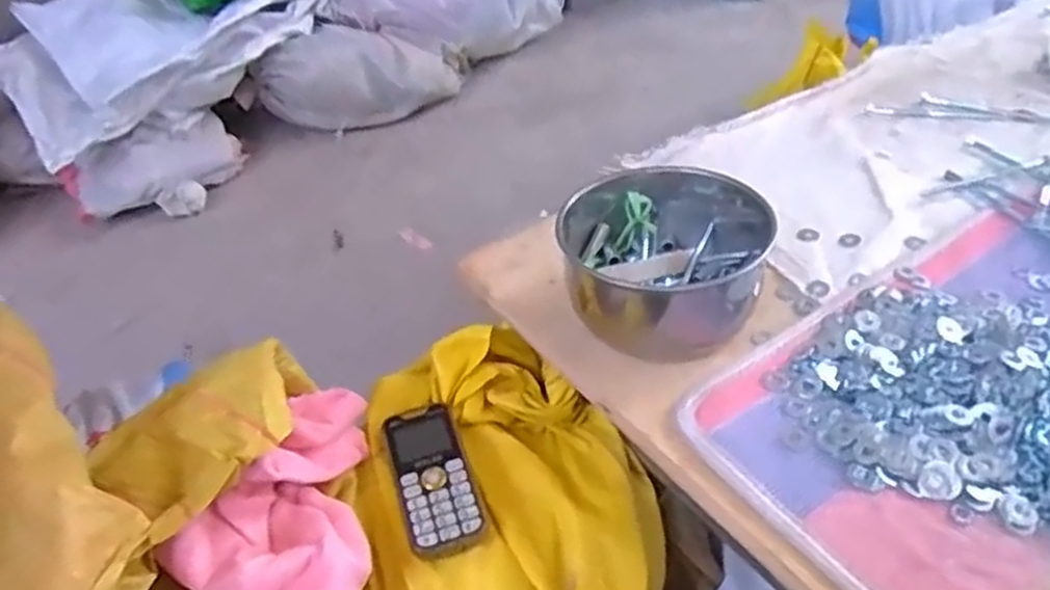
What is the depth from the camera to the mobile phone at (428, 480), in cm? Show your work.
Opposite edges: (412, 410), (455, 552)
Real span across the line of sight: about 11.3 cm
Span in pixels = sqrt((455 - 412)^2 + (552 - 410)^2) = 148 px
Focal length: about 760 px
Distance from the camera = focal length * real span / span in pixels = 760 * 11.3 / 148 = 58.0 cm
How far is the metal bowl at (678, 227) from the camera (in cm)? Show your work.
Opposite edges: (555, 236), (776, 236)
Real span across the line of sight: about 18.0 cm
Span in pixels = 776 - 555 = 221 px
Distance from the camera = focal length * real span / span in pixels = 760 * 18.0 / 221 = 61.9 cm
